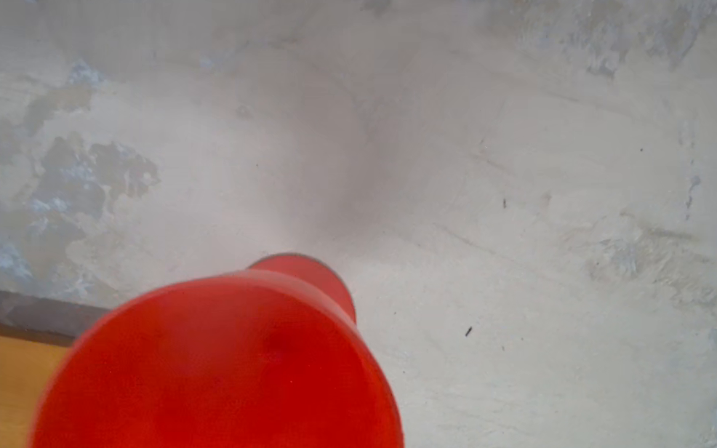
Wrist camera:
Compute the norm of the vector from the desk at (583, 194) to point (657, 190). Use cm. -> ~4.5 centimeters
I'd like the distance from the camera to the desk at (583, 194). Use cm. -> 28.5 centimeters from the camera.
Of point (484, 9) and point (63, 374), which has the smaller depth? -> Point (63, 374) is closer to the camera.
Need depth of point (552, 438) from the camera. Use cm. -> Looks like 28.0 centimeters.
So how far is point (467, 172) from point (63, 374) (cm)? -> That's roughly 22.4 centimeters.
What's the z-distance of point (657, 190) from the camera (cm)? -> 28.8 centimeters.
Can you measure point (484, 9) to point (552, 438) (cm)? -> roughly 23.6 centimeters
